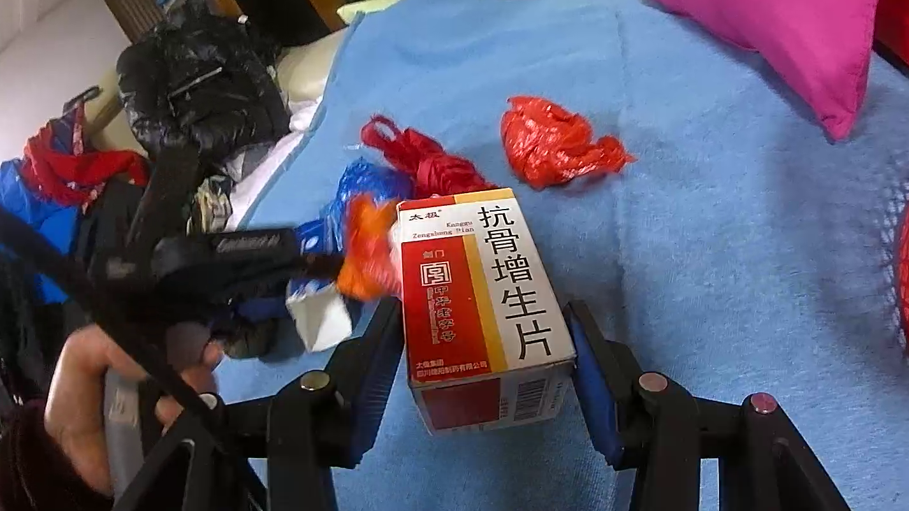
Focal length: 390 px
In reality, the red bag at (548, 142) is 0.055 m wide.
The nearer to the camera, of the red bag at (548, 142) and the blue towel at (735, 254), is the blue towel.
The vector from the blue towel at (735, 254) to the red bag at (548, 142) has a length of 0.139 m.
